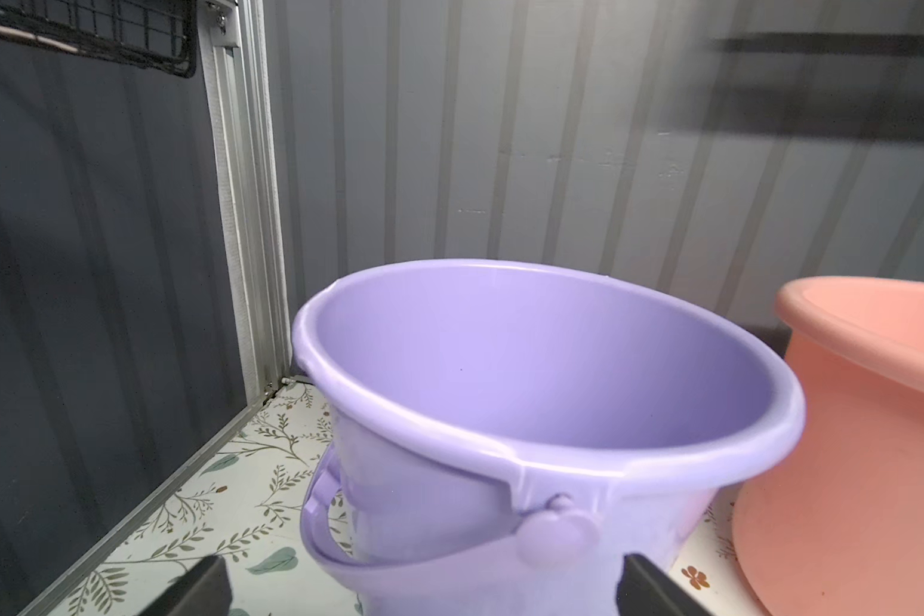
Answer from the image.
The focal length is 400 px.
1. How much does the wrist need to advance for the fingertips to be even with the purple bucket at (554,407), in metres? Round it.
Roughly 0.18m ahead of the tips.
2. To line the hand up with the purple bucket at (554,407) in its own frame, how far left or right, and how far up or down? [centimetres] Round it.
Move the gripper 10cm right and 8cm down.
